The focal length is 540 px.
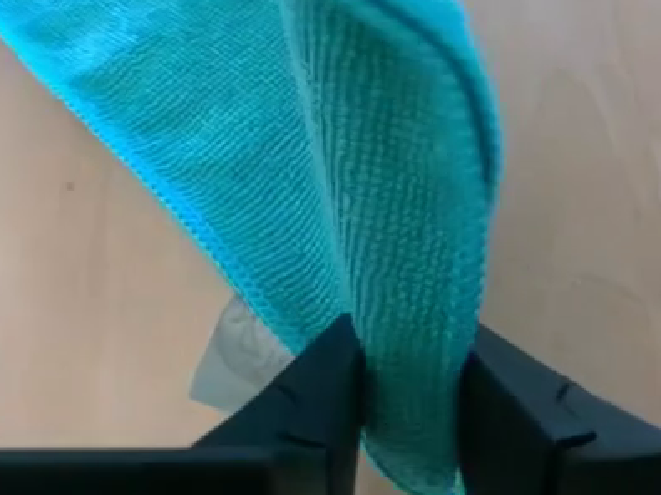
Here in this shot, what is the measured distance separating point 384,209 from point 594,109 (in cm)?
8.0

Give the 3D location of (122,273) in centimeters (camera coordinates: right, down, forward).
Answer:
(-5.3, 0.7, 14.0)

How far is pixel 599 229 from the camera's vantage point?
0.124m

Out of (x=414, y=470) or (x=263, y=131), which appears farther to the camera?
(x=263, y=131)

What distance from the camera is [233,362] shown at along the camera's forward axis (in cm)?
12.7

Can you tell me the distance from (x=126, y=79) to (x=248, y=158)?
4.5 centimetres

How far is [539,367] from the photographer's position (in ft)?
0.258

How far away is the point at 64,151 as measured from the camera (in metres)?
0.157

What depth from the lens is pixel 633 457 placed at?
1.76 inches

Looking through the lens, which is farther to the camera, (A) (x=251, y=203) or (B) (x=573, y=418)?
(A) (x=251, y=203)

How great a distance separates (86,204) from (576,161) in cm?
12.9

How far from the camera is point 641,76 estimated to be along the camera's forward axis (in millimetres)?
135

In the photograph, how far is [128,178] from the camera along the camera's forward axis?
0.150 meters

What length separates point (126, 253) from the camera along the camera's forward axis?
0.466 ft

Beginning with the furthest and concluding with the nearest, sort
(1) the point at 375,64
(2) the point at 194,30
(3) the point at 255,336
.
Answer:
1. (2) the point at 194,30
2. (3) the point at 255,336
3. (1) the point at 375,64

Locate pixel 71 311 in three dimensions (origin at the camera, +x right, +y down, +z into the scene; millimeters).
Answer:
(-66, 16, 139)

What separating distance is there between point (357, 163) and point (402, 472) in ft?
0.185

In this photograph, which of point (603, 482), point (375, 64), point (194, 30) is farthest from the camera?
point (194, 30)

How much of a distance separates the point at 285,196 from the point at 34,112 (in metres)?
0.088

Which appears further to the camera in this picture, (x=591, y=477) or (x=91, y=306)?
(x=91, y=306)

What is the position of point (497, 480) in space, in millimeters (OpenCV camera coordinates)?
(23, 32, 72)

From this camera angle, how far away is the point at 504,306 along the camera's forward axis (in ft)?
0.398
